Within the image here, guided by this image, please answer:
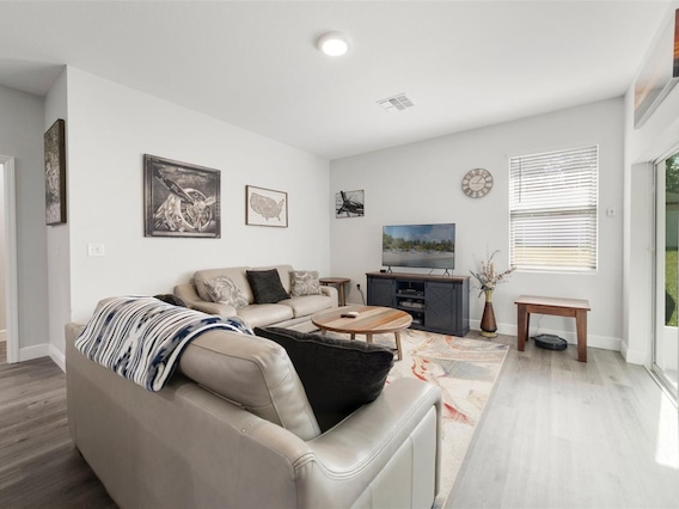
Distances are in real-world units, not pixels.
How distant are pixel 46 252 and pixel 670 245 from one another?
5790 millimetres

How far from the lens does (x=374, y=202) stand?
5.11 meters

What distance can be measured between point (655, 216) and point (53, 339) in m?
5.90

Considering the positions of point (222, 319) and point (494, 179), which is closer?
point (222, 319)

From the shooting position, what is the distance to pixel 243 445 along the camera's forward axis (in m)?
0.78

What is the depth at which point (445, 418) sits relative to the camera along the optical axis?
6.90ft

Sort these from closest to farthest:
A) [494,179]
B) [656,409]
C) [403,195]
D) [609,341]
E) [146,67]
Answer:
[656,409]
[146,67]
[609,341]
[494,179]
[403,195]

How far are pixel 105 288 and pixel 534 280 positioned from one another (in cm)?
456

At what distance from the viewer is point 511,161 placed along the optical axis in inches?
156

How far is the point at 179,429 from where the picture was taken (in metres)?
0.97

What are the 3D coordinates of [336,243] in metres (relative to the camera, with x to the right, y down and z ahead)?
(-0.05, -0.20, 5.59)

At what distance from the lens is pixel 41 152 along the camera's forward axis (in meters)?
3.34

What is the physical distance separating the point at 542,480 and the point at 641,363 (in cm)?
228

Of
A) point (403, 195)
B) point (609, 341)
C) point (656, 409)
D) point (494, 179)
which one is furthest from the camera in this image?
point (403, 195)

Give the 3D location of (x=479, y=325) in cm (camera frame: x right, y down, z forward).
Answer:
(183, 93, 411)

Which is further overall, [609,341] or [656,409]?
[609,341]

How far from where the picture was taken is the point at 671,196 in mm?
2526

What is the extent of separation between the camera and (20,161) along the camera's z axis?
3.22m

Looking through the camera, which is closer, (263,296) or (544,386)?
(544,386)

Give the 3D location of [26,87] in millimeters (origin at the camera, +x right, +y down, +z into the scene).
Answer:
(-2988, -1596, 3103)

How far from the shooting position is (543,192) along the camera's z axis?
3.79m

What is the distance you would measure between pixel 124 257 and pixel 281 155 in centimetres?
252

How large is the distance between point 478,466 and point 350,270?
12.8 ft
